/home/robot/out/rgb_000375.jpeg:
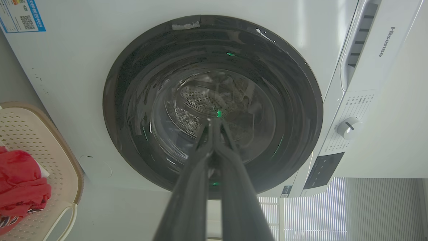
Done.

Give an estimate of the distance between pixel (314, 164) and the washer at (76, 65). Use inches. About 27.0 inches, straight-line.
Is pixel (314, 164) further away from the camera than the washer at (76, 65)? Yes
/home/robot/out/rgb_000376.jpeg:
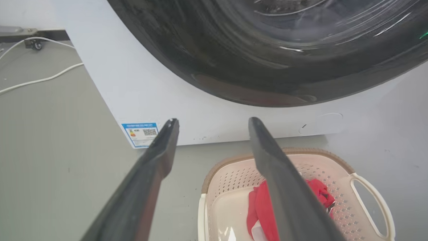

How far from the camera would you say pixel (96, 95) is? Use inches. It's 25.1 inches away.
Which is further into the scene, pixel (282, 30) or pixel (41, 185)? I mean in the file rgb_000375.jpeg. Pixel (41, 185), by depth.
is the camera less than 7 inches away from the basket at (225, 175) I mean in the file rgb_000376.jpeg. No
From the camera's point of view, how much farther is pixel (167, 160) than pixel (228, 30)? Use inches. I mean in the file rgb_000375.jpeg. 8.5 inches behind.
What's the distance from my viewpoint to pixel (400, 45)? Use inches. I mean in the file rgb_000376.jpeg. Its depth is about 9.6 inches.
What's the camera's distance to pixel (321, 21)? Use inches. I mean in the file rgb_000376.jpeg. Roughly 10.3 inches from the viewpoint.
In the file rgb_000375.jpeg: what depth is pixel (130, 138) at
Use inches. It's about 17.9 inches away.
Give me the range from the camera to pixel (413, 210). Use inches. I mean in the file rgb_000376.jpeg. Estimated at 17.1 inches.
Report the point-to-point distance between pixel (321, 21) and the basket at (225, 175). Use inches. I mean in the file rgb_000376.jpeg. About 12.7 inches.
